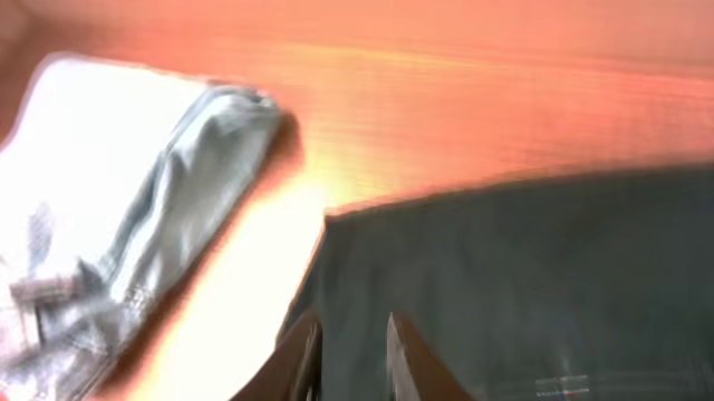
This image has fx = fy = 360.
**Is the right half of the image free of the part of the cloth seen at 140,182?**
yes

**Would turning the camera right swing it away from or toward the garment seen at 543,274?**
toward

